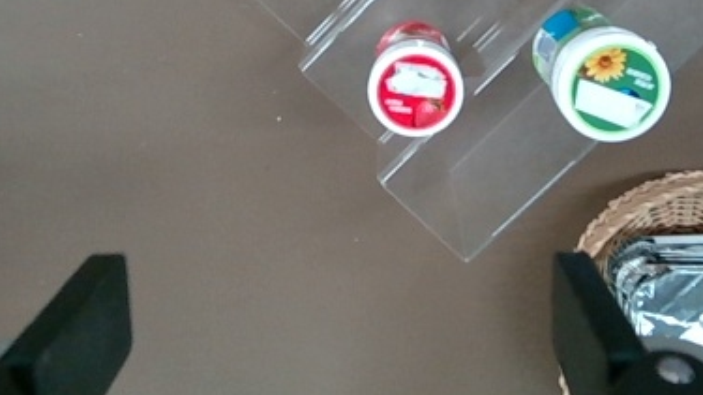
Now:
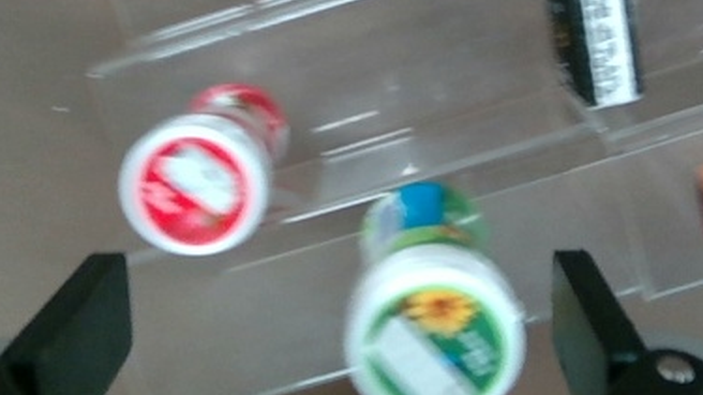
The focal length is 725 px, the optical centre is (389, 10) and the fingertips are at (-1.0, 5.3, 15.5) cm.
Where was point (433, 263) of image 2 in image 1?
[586, 39]
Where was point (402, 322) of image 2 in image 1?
[587, 81]
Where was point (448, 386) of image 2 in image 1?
[635, 105]
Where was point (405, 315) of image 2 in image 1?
[587, 76]
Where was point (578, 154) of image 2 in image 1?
out of view
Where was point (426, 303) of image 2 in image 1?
[595, 63]
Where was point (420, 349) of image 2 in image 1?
[606, 92]
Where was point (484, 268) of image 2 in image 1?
[618, 29]
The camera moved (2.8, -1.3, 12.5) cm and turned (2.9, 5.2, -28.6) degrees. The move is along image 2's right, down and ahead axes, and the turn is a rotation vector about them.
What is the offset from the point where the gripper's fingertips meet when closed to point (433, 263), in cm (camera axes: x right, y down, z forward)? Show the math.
Match in image 1: (586, 39)
Lens distortion: small
Without the rotation = (586, 39) rotated by (-2.9, -5.2, 28.6) degrees = (474, 147)
Parallax in y = 147 − 263 = -116 px
Pixels from centre = 147 − 10 = 137 px
Depth = (focal length × move down − pixels from centre × move ahead) ÷ parallax = (725 × (-1.3) − 137 × 12.5) ÷ (-116) = (-942.5 − 1712.5) ÷ (-116) = -2655 ÷ (-116) = 22.9 cm
Right of the camera = (x − centre x) × depth ÷ focal length = (433 − 389) × 22.9 ÷ 725 = 1.4 cm
Down from the camera = (y − centre y) × depth ÷ focal length = (263 − 10) × 22.9 ÷ 725 = 8.0 cm
Offset = (right, down, depth) − fingertips = (1.4, 8.0, 22.9) − (-1.0, 5.3, 15.5) = (2.4, 2.7, 7.4) cm
Between the fingers? no
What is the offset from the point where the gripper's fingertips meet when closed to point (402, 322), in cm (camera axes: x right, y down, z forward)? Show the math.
Match in image 1: (587, 81)
Lens distortion: small
Without the rotation = (587, 81) rotated by (-2.9, -5.2, 28.6) degrees = (456, 185)
Parallax in y = 185 − 322 = -137 px
Pixels from centre = 185 − 10 = 175 px
Depth = (focal length × move down − pixels from centre × move ahead) ÷ parallax = (725 × (-1.3) − 175 × 12.5) ÷ (-137) = (-942.5 − 2187.5) ÷ (-137) = -3130 ÷ (-137) = 22.8 cm
Right of the camera = (x − centre x) × depth ÷ focal length = (402 − 389) × 22.8 ÷ 725 = 0.4 cm
Down from the camera = (y − centre y) × depth ÷ focal length = (322 − 10) × 22.8 ÷ 725 = 9.8 cm
Offset = (right, down, depth) − fingertips = (0.4, 9.8, 22.8) − (-1.0, 5.3, 15.5) = (1.4, 4.5, 7.3) cm
Between the fingers? no
